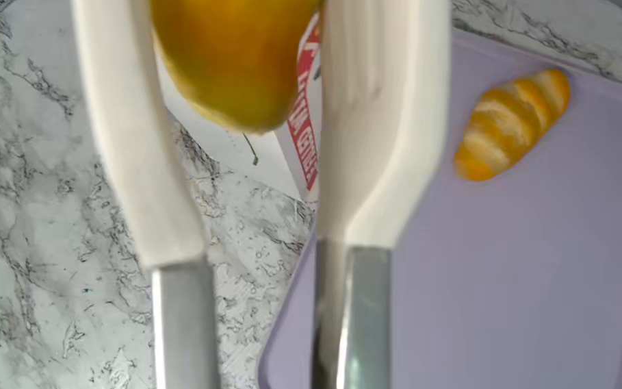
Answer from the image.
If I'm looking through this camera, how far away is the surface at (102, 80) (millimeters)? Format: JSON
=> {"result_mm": 52}
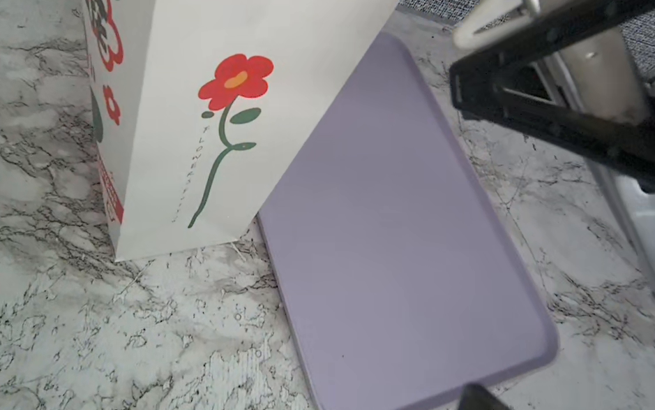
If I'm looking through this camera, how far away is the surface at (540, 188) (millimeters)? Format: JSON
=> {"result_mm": 627}
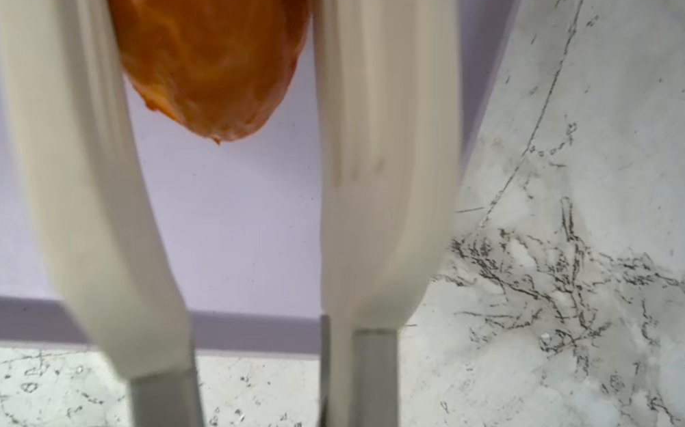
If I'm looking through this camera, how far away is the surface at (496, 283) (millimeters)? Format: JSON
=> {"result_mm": 209}
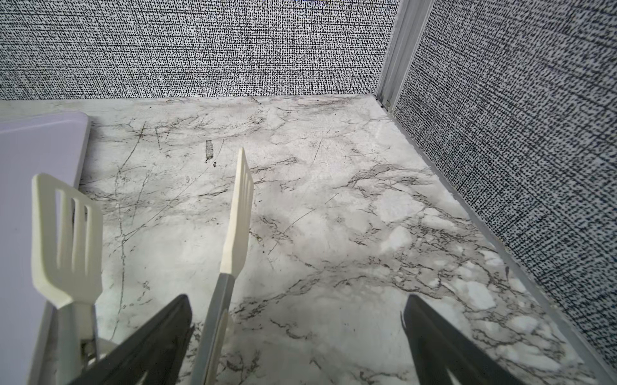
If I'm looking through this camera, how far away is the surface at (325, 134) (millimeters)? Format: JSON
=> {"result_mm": 323}
